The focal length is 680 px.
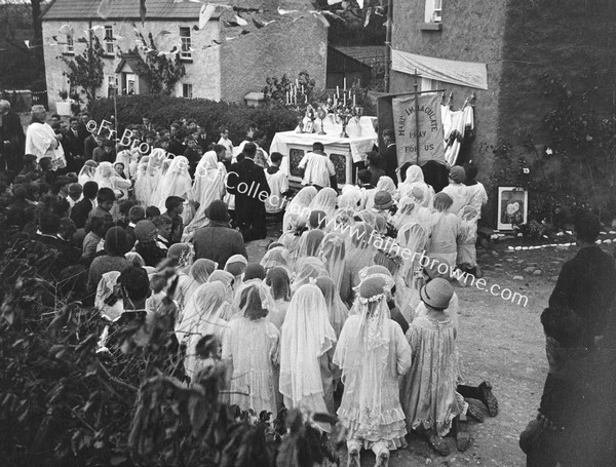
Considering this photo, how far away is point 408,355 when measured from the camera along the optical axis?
570 centimetres

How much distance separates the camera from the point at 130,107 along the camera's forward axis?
77.0 feet

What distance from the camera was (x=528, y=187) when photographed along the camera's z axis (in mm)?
12758

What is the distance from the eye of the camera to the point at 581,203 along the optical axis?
42.7 ft

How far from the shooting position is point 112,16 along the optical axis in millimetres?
30609

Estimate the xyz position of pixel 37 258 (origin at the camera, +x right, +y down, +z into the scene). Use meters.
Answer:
(-1.97, 0.18, 4.93)

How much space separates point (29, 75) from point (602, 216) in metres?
36.5

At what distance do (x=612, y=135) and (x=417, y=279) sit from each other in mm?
6668

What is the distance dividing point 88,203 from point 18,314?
5604mm

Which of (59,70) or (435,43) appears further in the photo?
(59,70)

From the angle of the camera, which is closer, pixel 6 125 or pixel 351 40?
pixel 6 125

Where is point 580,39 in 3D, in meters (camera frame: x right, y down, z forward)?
(5.02, -3.58, 12.45)

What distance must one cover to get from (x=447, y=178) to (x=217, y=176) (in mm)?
4292

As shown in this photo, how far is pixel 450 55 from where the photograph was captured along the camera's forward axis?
543 inches

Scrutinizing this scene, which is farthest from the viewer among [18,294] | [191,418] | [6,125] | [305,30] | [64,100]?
[64,100]

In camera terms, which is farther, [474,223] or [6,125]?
[6,125]

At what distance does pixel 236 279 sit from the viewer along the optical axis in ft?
22.7

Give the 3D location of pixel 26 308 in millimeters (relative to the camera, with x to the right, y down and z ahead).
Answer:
(-1755, 467, 4207)

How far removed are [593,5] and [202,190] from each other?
7.95m

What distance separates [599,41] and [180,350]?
463 inches

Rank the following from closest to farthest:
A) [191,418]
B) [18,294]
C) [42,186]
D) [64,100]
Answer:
[191,418], [18,294], [42,186], [64,100]

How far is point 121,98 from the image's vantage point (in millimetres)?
23938

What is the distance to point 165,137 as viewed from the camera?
13945 mm
